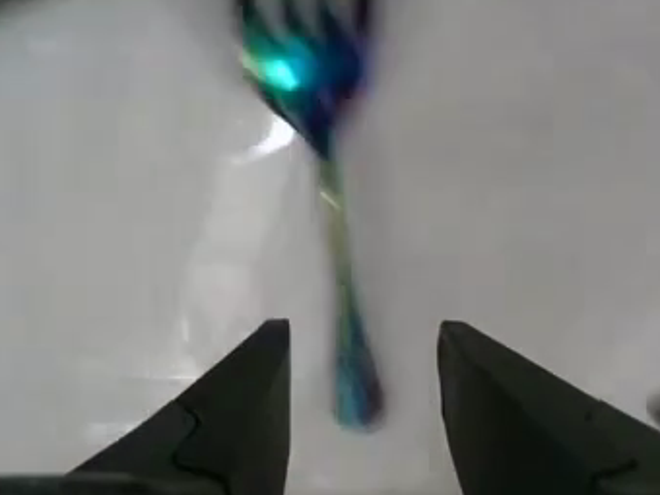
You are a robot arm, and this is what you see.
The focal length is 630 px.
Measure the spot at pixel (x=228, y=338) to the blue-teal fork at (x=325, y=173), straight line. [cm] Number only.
6.1
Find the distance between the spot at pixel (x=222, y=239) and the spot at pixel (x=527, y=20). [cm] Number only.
7.7
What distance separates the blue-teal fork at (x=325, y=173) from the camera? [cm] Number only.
13.2
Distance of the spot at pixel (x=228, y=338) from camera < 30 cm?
yes
